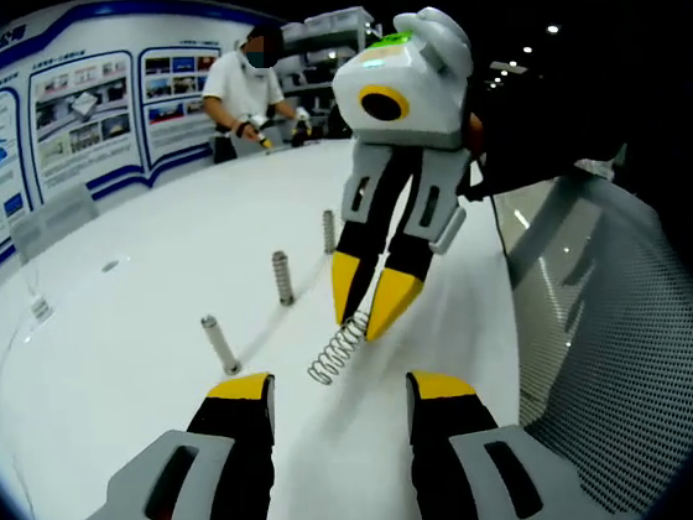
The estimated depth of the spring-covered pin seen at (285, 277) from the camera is 24.8 centimetres.
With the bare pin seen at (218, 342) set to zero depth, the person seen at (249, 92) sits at 102.4 centimetres.
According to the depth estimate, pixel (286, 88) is 210.3 centimetres from the camera.
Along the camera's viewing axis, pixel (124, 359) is 18.0 centimetres out.
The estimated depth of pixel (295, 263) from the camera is 33.3 centimetres.
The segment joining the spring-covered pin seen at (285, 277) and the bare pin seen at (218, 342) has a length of 9.6 centimetres.
